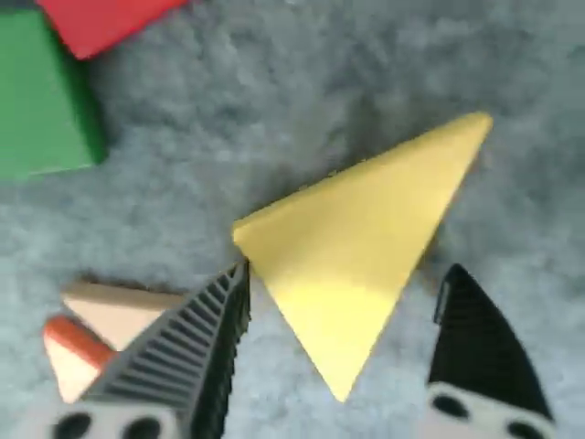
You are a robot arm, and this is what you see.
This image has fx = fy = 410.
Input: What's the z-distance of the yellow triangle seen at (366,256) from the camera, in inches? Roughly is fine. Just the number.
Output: 4
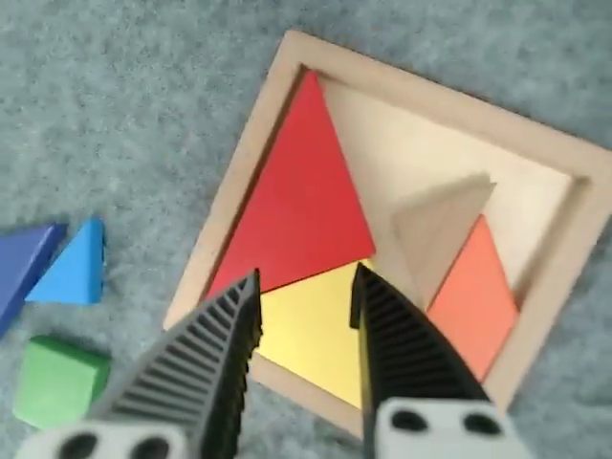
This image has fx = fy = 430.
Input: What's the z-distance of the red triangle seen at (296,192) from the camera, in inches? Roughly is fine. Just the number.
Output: 6
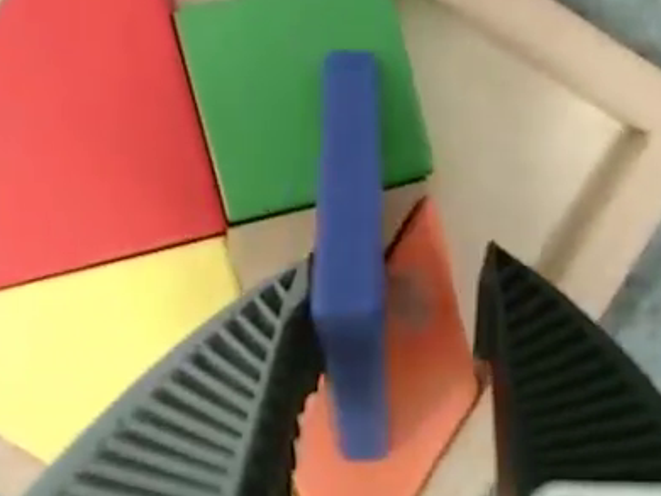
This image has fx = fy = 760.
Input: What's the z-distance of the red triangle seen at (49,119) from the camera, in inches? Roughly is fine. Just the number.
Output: 5
